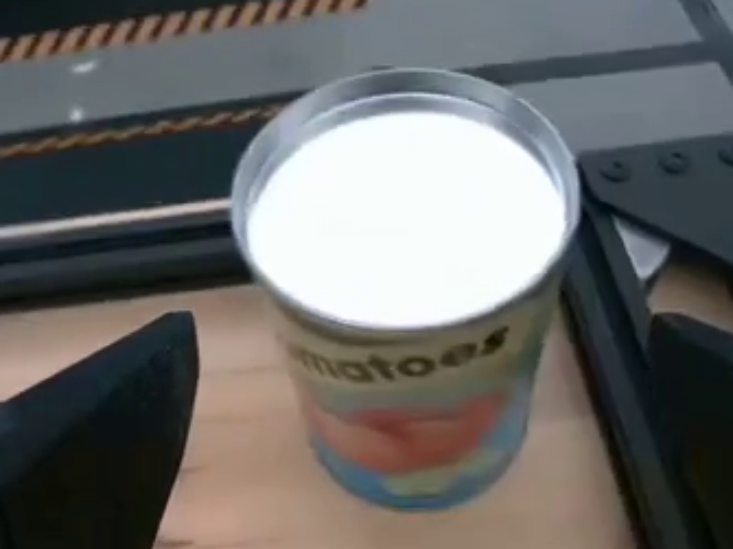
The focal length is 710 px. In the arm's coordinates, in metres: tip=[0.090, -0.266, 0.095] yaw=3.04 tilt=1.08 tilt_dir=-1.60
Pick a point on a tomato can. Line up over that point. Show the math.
Tomato can: at (408, 311)
Where the gripper would land: (460, 545)
Error right in the picture ≈ -0.005 m
Error up in the picture ≈ 0.011 m
Picture right, in the arm's axes = (cos(yaw), sin(yaw)) = (cos(3.04), sin(3.04)) = (-0.995, 0.101)
Picture up, in the arm's axes = (-sin(yaw), cos(yaw)) = (-0.101, -0.995)
Move = error right × picture right + error up × picture up = -0.005 × (-0.995, 0.101) + 0.011 × (-0.101, -0.995) = (0.004, -0.011) m
Target = tip + move = (0.090, -0.266) + (0.004, -0.011) = (0.094, -0.277) m
Distance to move = √(0.004² + (-0.011)²) = 0.012 m
Lined up to begin with (within 0.02 m)? 0.012 < 0.02, so yes
